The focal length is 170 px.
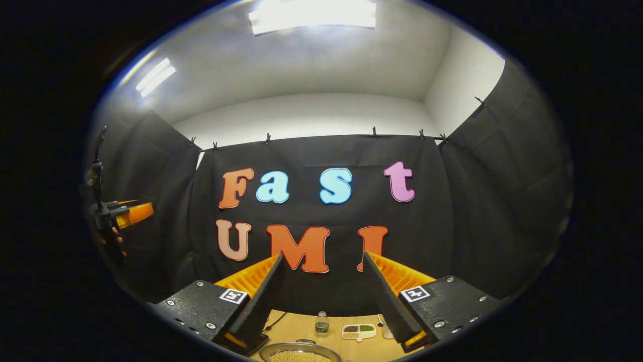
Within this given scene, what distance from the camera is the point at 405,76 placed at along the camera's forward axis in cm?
175.2

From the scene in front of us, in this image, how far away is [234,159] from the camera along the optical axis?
3.085 ft

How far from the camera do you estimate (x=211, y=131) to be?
1.860 m

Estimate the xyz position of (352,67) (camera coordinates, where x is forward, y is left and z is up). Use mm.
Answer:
(1720, -435, 1940)

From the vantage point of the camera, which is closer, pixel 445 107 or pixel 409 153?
pixel 409 153

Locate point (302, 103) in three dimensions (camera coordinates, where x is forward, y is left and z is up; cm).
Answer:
(204.6, 28.8, 133.2)

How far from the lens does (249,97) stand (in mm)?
2050

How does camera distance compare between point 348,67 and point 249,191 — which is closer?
point 249,191

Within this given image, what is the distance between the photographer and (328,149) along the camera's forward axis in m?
0.945

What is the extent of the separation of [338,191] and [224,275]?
2.947ft

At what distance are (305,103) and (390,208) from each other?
6.713ft

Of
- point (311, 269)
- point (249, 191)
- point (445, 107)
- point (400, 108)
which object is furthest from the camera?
point (400, 108)

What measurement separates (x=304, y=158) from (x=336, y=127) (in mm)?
1235

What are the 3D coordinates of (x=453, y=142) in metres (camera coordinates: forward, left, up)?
(0.799, -0.903, 0.336)

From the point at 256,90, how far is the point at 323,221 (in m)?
2.426

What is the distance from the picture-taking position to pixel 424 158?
861 millimetres

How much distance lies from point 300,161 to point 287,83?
6.286 feet

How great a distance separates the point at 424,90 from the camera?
1933 millimetres

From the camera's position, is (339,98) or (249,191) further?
(339,98)

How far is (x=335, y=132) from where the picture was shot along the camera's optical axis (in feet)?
6.237

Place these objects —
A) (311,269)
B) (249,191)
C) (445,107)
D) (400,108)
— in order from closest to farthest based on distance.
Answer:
(311,269) < (249,191) < (445,107) < (400,108)

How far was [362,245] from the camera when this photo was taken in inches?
28.86

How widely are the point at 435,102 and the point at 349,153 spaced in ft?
7.663
